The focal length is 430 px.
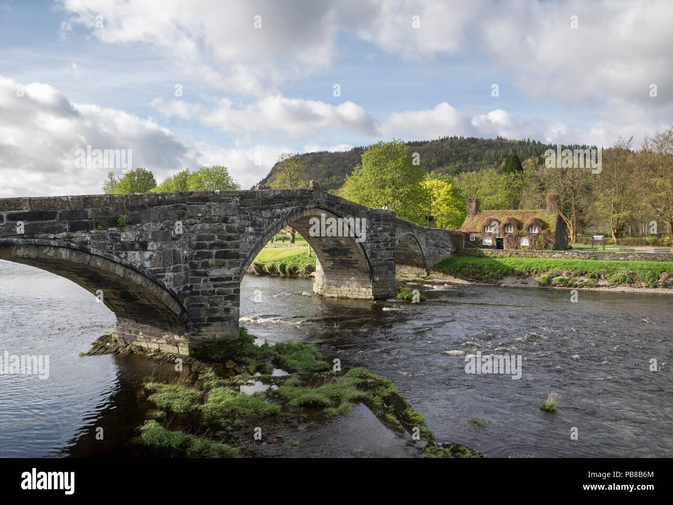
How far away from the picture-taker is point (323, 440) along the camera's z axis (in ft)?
31.1

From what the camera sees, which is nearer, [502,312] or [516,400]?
[516,400]

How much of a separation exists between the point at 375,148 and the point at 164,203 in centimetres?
3282

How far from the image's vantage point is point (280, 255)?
4595 centimetres

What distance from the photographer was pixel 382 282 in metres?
28.6

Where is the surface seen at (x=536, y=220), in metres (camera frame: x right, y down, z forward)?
(20.71, -3.28, 44.76)

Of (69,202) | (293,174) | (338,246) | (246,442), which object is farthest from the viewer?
(293,174)

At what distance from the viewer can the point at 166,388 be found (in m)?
12.3

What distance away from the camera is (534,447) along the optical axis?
940 cm

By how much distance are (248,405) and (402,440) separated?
13.4 ft

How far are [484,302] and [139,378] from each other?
21.5 m

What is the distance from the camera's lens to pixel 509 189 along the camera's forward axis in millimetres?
73426

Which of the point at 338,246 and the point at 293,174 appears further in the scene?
the point at 293,174

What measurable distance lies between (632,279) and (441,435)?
97.5ft

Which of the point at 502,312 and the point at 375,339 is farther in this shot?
the point at 502,312

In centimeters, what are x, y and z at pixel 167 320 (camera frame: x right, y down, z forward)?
(-599, 241, 1537)

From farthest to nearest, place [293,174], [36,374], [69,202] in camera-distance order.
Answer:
[293,174], [36,374], [69,202]

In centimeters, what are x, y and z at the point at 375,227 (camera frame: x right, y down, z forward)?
(248, -162, 2770)

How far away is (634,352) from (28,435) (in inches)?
772

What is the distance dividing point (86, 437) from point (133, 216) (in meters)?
6.34

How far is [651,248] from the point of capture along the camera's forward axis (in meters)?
44.8

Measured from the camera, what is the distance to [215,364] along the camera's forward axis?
1449cm

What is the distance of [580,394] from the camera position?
12482mm
